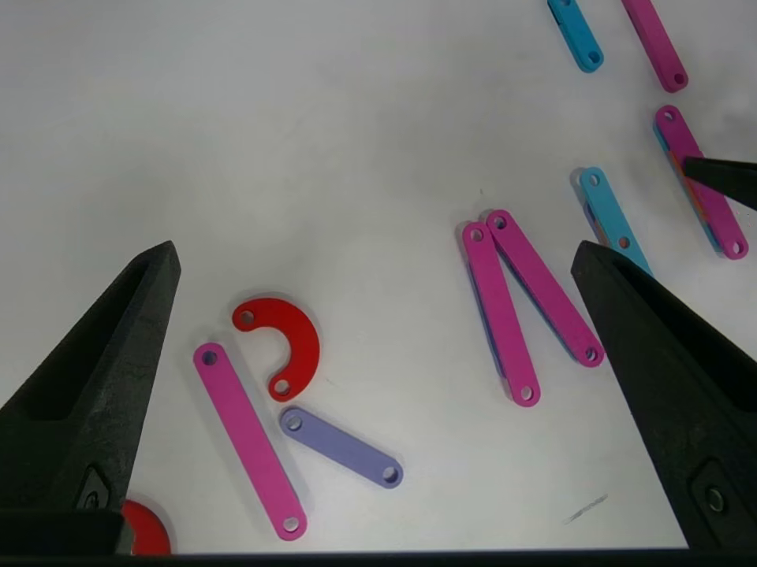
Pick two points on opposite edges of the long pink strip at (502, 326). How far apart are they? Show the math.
True size: about 13.1 cm
Edge pixels: (470, 223), (528, 406)
Apparent size = sqrt((528 - 470)^2 + (406 - 223)^2) = 192 px
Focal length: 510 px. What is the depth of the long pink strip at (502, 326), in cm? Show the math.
Distance from the camera = focal length * true size / apparent size = 510 * 13.1 / 192 = 34.8 cm
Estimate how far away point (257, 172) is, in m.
0.345
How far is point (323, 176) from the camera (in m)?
0.351
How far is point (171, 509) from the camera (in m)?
0.309
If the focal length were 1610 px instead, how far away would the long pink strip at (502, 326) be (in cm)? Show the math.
Distance from the camera = focal length * true size / apparent size = 1610 * 13.1 / 192 = 109.8 cm
